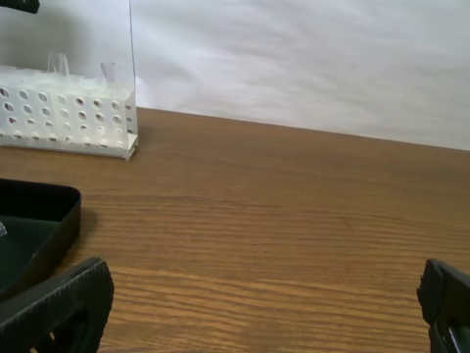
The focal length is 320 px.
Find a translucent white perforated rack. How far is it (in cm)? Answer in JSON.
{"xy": [52, 111], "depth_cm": 41.0}
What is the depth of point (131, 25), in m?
0.531
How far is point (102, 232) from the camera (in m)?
0.327
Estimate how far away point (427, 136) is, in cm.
66.1
